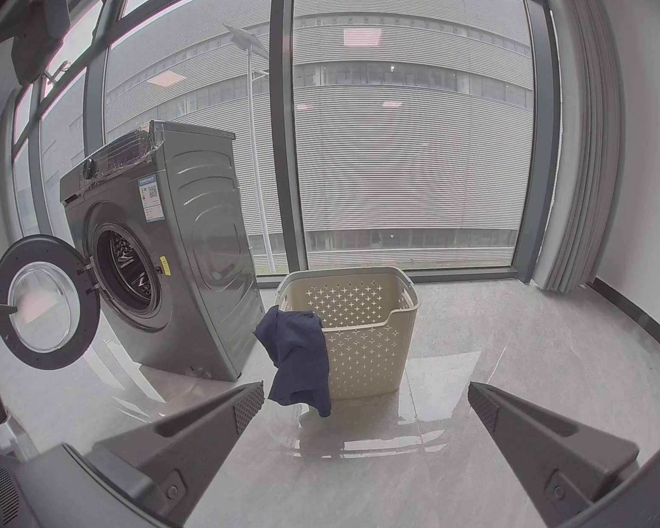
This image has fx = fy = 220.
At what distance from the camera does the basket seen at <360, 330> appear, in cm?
Approximately 50.0 cm.

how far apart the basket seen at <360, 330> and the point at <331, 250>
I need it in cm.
Somewhere around 86.5 cm.

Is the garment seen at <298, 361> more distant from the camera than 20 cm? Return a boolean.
True

